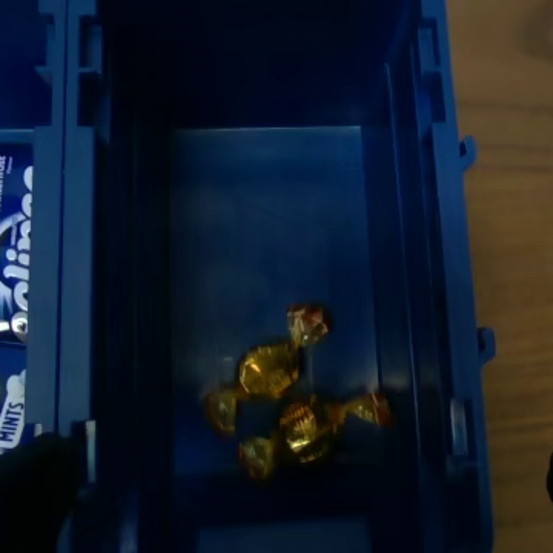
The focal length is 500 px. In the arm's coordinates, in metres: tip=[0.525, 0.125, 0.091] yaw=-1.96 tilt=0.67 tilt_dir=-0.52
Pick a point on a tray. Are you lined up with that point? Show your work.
Tray: pixel (429, 231)
Where the gripper would land if lowered straight down: (297, 403)
Error right in the picture ≈ 0.030 m
Error up in the picture ≈ 0.050 m
Picture right, in the arm's axes = (cos(yaw), sin(yaw)) = (cos(-1.96), sin(-1.96)) = (-0.379, -0.925)
Picture up, in the arm's axes = (-sin(yaw), cos(yaw)) = (0.925, -0.379)
Move = error right × picture right + error up × picture up = 0.030 × (-0.379, -0.925) + 0.050 × (0.925, -0.379) = (0.035, -0.047) m
New position = tip + move = (0.525, 0.125) + (0.035, -0.047) = (0.560, 0.078) m
Distance to move = √(0.035² + (-0.047)²) = 0.059 m
Lined up (within 0.02 m)? 0.059 ≥ 0.02, so no
